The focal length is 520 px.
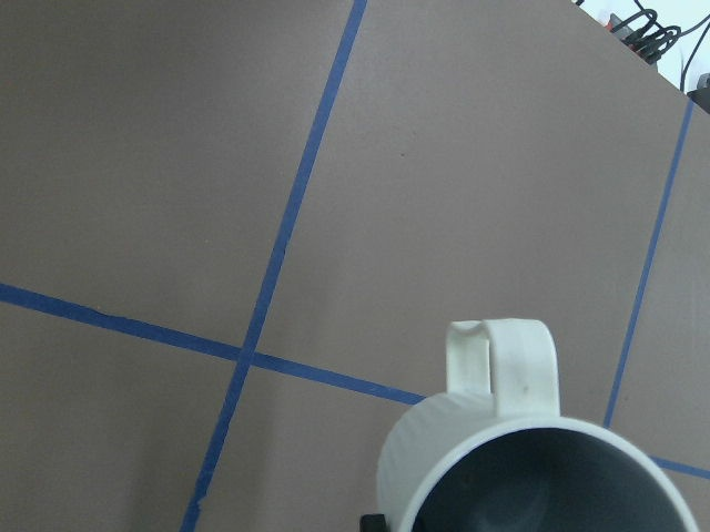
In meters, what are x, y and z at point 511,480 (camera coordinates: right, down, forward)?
(0.065, 0.088, 0.215)

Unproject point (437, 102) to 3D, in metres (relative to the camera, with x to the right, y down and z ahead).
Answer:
(0.068, -0.138, 0.428)

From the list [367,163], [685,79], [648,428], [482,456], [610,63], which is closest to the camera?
[482,456]

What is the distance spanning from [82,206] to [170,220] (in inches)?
2.02

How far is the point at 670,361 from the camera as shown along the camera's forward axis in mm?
583

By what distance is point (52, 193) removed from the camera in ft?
1.01

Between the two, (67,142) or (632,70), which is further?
(632,70)

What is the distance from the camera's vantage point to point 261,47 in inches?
14.21

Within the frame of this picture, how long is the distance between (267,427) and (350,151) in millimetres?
214

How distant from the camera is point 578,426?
0.17 m

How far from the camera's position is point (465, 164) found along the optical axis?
0.44 metres

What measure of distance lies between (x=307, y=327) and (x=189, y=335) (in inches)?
3.35

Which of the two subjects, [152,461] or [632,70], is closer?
[152,461]

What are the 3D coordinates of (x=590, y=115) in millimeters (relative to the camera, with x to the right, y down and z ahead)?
(232, -152, 509)

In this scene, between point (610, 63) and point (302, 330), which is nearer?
point (302, 330)

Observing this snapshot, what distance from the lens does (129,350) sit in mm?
330

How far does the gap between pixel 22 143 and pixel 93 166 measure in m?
0.04

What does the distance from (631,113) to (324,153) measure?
13.93 inches

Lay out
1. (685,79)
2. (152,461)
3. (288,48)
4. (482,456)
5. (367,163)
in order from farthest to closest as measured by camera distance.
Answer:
1. (685,79)
2. (367,163)
3. (288,48)
4. (152,461)
5. (482,456)

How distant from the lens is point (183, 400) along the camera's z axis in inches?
13.63

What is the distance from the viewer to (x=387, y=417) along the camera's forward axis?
0.42 m

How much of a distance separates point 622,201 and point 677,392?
0.781 feet

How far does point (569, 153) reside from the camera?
1.636 feet
